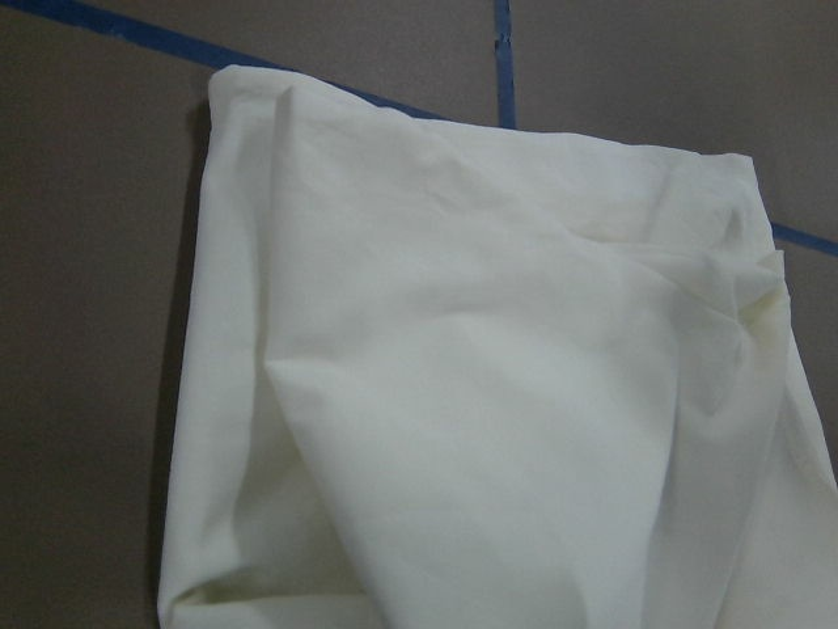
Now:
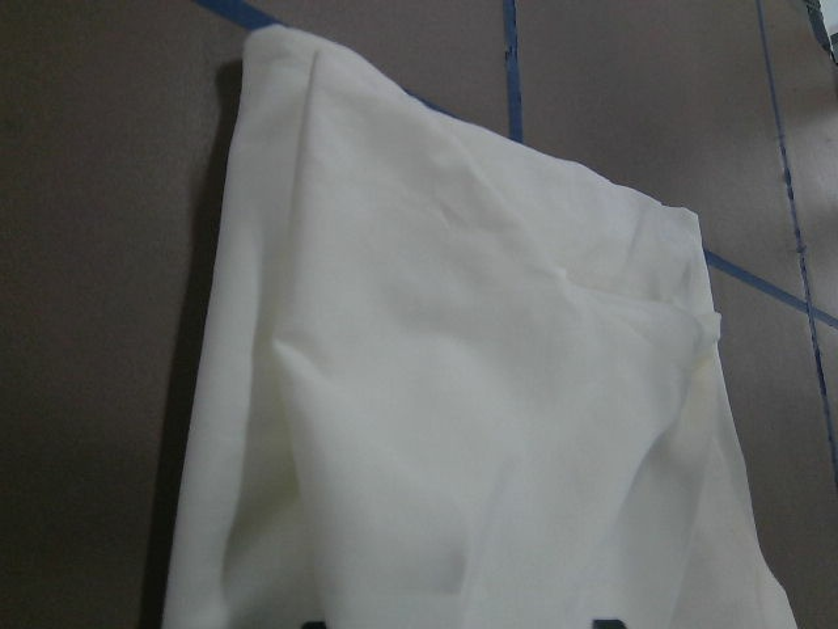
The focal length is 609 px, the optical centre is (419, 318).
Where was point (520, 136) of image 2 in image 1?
[512, 121]
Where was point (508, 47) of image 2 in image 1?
[498, 32]
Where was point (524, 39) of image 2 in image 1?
[518, 21]
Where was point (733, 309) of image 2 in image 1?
[810, 286]
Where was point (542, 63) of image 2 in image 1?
[542, 42]
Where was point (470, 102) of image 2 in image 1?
[447, 94]
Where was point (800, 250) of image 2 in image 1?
out of view
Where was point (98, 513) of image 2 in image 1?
[37, 500]
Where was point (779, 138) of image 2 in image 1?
out of view
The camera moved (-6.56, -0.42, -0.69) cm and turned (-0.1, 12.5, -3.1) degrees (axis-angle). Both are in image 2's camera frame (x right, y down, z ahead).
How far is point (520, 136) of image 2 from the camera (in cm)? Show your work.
Same point in image 1: (512, 121)
Lens distortion: small
With the camera's turn undone = (512, 121) rotated by (0.1, -12.5, 3.1) degrees = (389, 124)
Parallax in x = 389 − 520 = -131 px
Pixels from centre = 389 − 419 = -30 px
Depth = (focal length × move right − pixels from centre × move ahead) / parallax = (609 × (-6.56) − (-30) × (-0.69)) / (-131) = (-3995.04 − 20.7) / (-131) = -4015.74 / (-131) = 30.7 cm
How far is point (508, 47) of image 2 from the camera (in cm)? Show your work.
Same point in image 1: (498, 32)
Lens distortion: small
With the camera's turn undone = (498, 32) rotated by (0.1, -12.5, 3.1) degrees = (380, 34)
Parallax in x = 380 − 508 = -128 px
Pixels from centre = 380 − 419 = -39 px
Depth = (focal length × move right − pixels from centre × move ahead) / parallax = (609 × (-6.56) − (-39) × (-0.69)) / (-128) = (-3995.04 − 26.91) / (-128) = -4021.95 / (-128) = 31.4 cm
